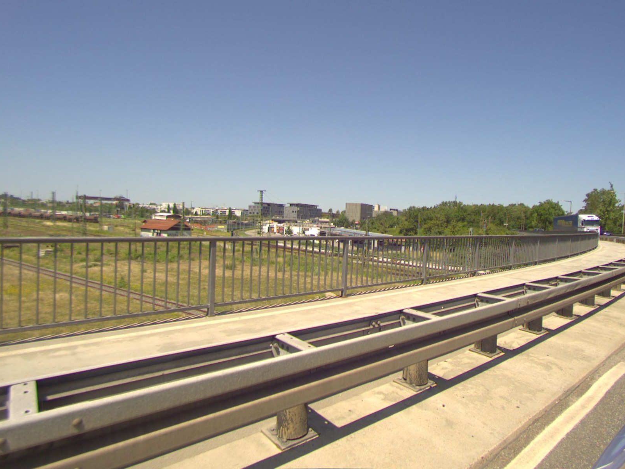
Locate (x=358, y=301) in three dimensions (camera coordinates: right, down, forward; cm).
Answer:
(539, 748, 4505)

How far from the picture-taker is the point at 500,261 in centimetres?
1043

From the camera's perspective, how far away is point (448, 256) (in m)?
8.56

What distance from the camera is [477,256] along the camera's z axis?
31.2 ft

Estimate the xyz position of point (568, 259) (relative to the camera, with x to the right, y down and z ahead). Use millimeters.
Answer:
(10082, 932, 14859)

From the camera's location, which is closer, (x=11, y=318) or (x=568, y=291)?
(x=568, y=291)

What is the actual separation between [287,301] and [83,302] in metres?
20.5

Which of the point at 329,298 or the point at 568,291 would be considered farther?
the point at 329,298

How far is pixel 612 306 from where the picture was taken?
663 centimetres

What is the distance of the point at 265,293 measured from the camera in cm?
4777

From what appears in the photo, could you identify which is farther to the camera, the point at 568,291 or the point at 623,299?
the point at 623,299

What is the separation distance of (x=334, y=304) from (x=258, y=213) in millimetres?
37852

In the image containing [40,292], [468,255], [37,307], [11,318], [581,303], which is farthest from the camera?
[40,292]

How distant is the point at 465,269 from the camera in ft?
29.8

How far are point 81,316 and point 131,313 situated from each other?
3.96 m

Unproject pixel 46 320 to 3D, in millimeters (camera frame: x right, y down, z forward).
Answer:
(-22232, 6886, 33506)

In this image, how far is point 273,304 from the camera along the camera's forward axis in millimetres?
41575

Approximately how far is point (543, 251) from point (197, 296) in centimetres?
3820

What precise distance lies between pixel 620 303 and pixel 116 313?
37957mm

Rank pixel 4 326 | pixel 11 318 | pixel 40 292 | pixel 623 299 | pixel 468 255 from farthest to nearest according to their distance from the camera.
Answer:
pixel 40 292 → pixel 11 318 → pixel 4 326 → pixel 468 255 → pixel 623 299

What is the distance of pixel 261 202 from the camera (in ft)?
252

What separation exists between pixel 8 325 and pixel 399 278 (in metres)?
35.8

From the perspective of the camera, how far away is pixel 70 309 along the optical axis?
3709 centimetres
